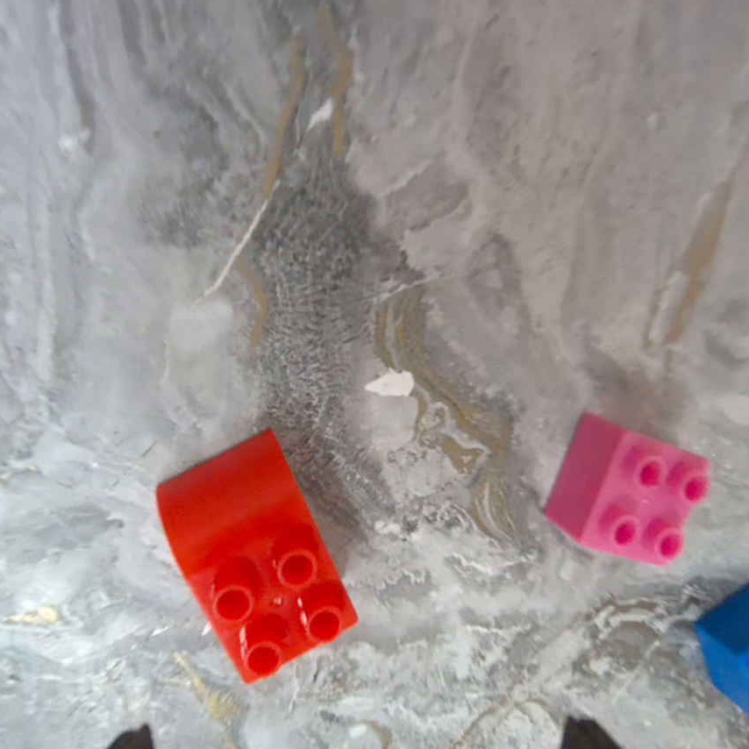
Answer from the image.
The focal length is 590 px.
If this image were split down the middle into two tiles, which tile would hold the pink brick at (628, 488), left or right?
right
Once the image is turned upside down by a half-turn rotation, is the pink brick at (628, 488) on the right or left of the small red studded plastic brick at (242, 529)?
left
